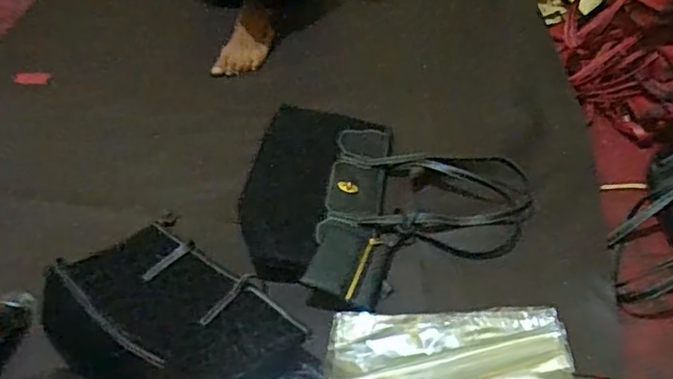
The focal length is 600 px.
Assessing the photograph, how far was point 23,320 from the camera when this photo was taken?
2.981 ft

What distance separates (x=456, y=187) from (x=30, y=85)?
1.136 meters

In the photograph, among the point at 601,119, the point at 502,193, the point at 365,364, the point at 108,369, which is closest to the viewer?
the point at 108,369

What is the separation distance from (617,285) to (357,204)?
426 millimetres

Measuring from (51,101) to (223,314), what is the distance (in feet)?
3.347

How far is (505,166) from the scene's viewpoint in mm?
1069

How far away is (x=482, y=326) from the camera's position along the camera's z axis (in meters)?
0.856

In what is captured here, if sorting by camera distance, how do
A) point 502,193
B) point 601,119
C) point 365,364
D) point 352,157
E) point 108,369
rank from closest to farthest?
point 108,369, point 365,364, point 502,193, point 352,157, point 601,119

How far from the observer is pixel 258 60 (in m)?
1.545

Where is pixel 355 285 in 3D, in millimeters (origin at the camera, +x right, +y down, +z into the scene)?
(29, 140, 891)

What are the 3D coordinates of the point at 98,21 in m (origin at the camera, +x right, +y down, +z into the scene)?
(-0.602, -0.427, 1.562)

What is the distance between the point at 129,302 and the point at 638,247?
0.773 metres

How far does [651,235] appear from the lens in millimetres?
957

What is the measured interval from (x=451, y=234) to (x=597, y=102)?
1.737 ft

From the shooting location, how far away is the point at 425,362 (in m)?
0.814

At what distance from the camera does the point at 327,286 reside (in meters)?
0.878

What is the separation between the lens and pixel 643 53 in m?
1.157

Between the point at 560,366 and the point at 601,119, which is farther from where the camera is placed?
the point at 601,119

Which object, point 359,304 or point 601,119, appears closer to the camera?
point 359,304

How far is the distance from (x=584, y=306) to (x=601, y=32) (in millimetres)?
655

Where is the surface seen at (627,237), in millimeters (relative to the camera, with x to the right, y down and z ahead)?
(479, 79, 969)

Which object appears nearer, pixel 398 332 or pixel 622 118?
pixel 398 332

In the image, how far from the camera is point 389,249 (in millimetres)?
942
